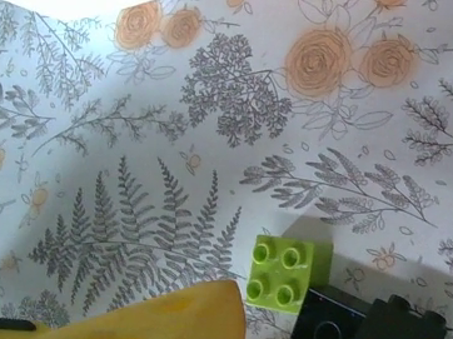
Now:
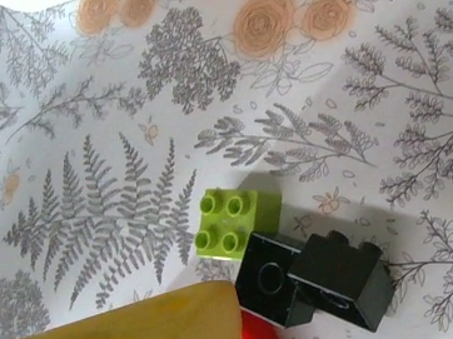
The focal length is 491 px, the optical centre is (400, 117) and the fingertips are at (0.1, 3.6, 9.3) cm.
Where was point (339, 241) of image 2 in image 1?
[401, 307]
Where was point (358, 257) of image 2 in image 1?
[426, 332]
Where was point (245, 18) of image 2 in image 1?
[299, 53]
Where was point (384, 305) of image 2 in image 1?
out of view
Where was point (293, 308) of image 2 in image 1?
out of view
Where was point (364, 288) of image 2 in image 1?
out of view
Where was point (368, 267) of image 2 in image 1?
out of view
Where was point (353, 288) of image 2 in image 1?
out of view
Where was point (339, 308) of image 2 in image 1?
out of view
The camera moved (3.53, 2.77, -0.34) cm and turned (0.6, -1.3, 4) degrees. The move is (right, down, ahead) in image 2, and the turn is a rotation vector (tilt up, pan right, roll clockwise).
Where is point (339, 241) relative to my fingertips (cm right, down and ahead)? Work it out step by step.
In image 1: (401, 307)
Lens distortion: small
Without the rotation = (401, 307) rotated by (-0.6, 1.3, -4) degrees = (426, 312)
Shift in x = 426 - 339 = 87 px
Pixels from centre = 426 - 400 = 26 px
Depth = (focal length * move right - pixels from centre * move ahead) / shift = (491 * 3.53 - 26 * (-0.34)) / 87 = (1733.23 - (-8.84)) / 87 = 1742.07 / 87 = 20.0 cm
Right of the camera = (x - centre x) * depth / focal length = (339 - 400) * 20.0 / 491 = -2.5 cm
Down from the camera = (y - centre y) * depth / focal length = (241 - 117) * 20.0 / 491 = 5.1 cm
Offset = (right, down, depth) - fingertips = (-2.5, 5.1, 20.0) - (0.1, 3.6, 9.3) = (-2.6, 1.5, 10.7) cm
Between the fingers? no
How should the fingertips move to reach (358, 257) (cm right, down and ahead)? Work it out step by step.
In image 1: (426, 332)
Lens distortion: small
Without the rotation = (426, 332) rotated by (-0.6, 1.3, -4) degrees = (453, 336)
Shift in x = 453 - 358 = 95 px
Pixels from centre = 453 - 400 = 53 px
Depth = (focal length * move right - pixels from centre * move ahead) / shift = (491 * 3.53 - 53 * (-0.34)) / 95 = (1733.23 - (-18.02)) / 95 = 1751.25 / 95 = 18.4 cm
Right of the camera = (x - centre x) * depth / focal length = (358 - 400) * 18.4 / 491 = -1.6 cm
Down from the camera = (y - centre y) * depth / focal length = (257 - 117) * 18.4 / 491 = 5.2 cm
Offset = (right, down, depth) - fingertips = (-1.6, 5.2, 18.4) - (0.1, 3.6, 9.3) = (-1.7, 1.6, 9.1) cm
Between the fingers? no
